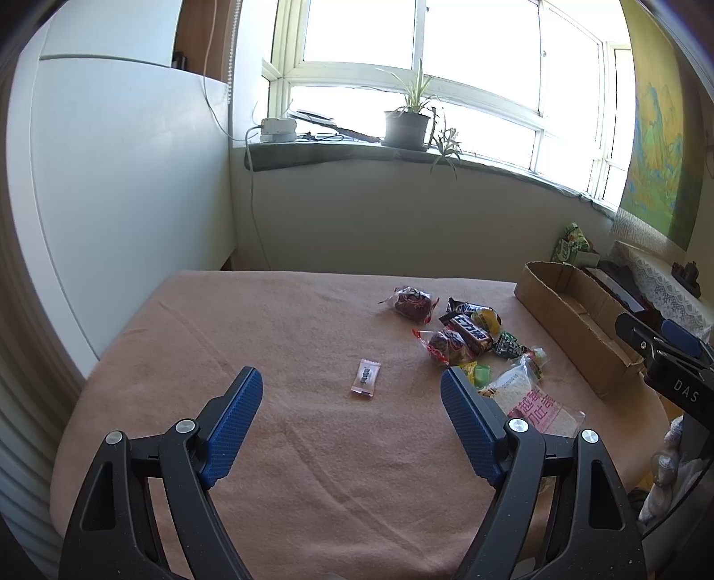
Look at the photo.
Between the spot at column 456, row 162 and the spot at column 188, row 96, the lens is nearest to the spot at column 188, row 96.
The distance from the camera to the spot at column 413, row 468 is 190 millimetres.
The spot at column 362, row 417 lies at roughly 231 millimetres from the camera.
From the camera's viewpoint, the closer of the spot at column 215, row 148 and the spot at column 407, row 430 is the spot at column 407, row 430.
